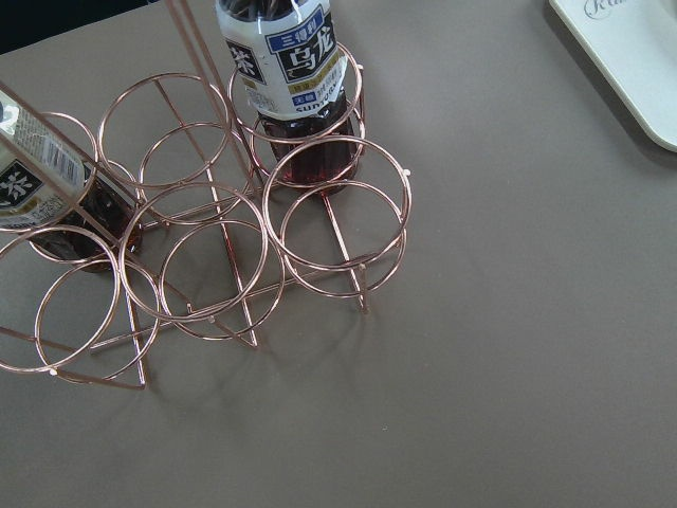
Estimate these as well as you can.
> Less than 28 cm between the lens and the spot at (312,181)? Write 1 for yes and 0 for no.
0
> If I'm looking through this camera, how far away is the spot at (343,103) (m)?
0.33 m or so.
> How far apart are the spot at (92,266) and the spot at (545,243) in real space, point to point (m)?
The distance is about 0.36 m.
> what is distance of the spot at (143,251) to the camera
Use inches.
16 in from the camera.
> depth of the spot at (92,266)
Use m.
Depth: 0.40 m.
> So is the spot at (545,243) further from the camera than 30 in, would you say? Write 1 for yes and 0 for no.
0
